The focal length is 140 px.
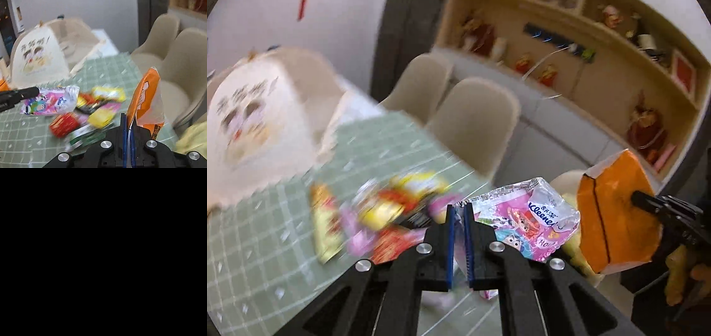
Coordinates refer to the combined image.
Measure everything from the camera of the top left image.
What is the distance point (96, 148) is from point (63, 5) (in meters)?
2.10

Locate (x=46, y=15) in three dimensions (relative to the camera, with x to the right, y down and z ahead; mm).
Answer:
(-902, -1011, 1751)

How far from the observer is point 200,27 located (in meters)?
0.76

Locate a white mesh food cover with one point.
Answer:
(38, 54)

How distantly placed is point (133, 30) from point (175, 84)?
142.4 centimetres

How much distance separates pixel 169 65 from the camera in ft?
3.11

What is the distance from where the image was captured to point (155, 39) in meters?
1.25

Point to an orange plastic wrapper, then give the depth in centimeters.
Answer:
(146, 103), 12.6 centimeters

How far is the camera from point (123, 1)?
1.77 m

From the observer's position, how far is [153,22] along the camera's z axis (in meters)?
1.50

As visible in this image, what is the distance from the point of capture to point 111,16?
6.268ft

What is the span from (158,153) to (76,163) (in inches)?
1.94

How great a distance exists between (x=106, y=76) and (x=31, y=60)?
40.7cm

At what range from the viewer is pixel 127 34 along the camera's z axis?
2.11 m

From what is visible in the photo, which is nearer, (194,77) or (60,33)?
(194,77)

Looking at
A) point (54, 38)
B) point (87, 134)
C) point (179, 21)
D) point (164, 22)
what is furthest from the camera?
point (164, 22)

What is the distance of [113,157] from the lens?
7.3 cm

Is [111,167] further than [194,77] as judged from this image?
No

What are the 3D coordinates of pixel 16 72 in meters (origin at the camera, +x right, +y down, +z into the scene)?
(-0.482, -0.062, 0.632)
